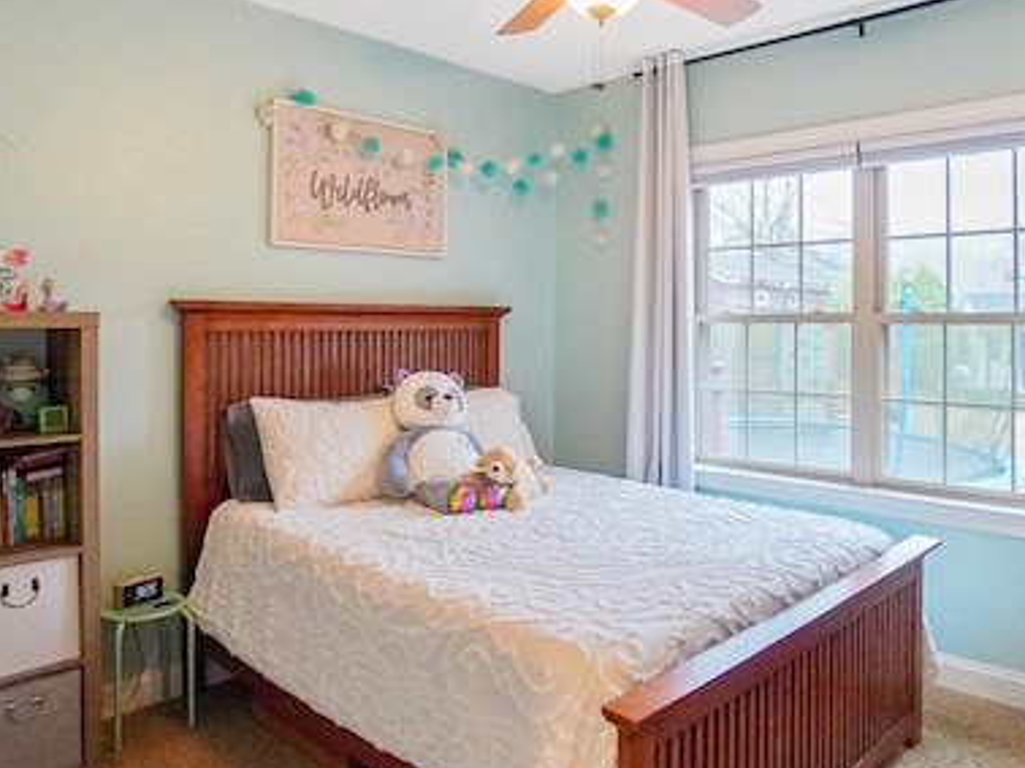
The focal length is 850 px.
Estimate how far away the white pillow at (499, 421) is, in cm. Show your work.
Edges: (504, 388), (532, 464)
Real size: about 32.7 cm
Size in the image = sqrt((532 - 504)^2 + (464 - 388)^2) = 81 px
Distance from the camera = focal length * real size / size in the image = 850 * 32.7 / 81 = 343.1 cm
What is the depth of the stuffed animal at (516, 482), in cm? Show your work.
Edges: (486, 449), (535, 500)
Real size: about 24.1 cm
Size in the image = sqrt((535 - 486)^2 + (500 - 449)^2) = 71 px
Distance from the camera = focal length * real size / size in the image = 850 * 24.1 / 71 = 288.5 cm
